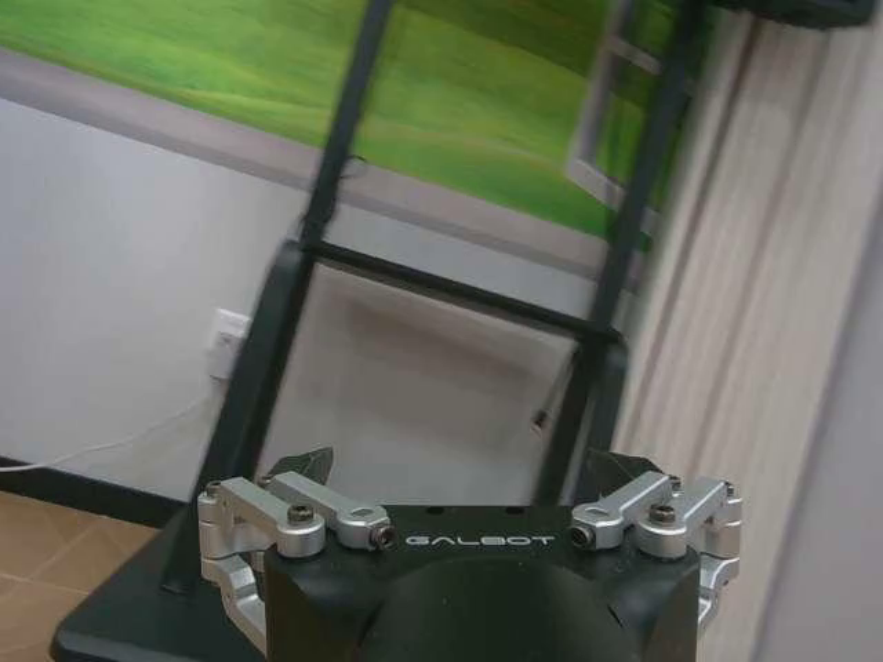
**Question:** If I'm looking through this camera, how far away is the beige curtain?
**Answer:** 0.955 m.

